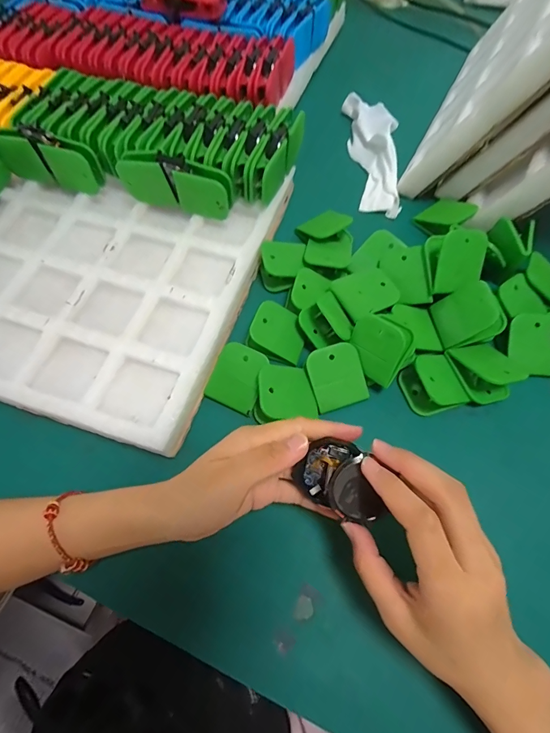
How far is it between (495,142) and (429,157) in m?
0.06

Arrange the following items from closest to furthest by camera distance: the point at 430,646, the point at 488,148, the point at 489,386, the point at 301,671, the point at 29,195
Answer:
1. the point at 430,646
2. the point at 301,671
3. the point at 489,386
4. the point at 488,148
5. the point at 29,195

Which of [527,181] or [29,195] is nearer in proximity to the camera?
[527,181]

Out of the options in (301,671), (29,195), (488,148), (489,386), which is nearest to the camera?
(301,671)

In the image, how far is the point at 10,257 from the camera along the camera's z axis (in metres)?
0.38

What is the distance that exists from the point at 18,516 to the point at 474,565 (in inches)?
11.17

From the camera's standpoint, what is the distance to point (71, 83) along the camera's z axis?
40.9 cm

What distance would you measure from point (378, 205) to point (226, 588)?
41.8 cm

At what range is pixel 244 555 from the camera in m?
0.27

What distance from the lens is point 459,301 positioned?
32.8 centimetres

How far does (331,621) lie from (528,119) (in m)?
0.45

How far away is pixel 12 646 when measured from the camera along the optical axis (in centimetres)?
57.6

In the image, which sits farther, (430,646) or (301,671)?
(301,671)

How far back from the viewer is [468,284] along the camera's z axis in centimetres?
32.4

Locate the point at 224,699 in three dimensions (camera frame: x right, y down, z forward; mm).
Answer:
(-48, 319, 345)

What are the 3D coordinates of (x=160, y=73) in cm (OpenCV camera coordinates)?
(-13.6, -35.0, 42.9)

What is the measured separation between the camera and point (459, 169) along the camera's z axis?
384 mm

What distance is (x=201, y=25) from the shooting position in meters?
0.47

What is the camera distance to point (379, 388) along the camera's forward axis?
1.076 feet

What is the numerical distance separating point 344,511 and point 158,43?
57.0 cm

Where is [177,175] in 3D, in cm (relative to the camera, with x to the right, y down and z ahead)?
(-9.7, -18.9, 35.6)

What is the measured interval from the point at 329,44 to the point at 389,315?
505 mm

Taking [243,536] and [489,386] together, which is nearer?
[243,536]
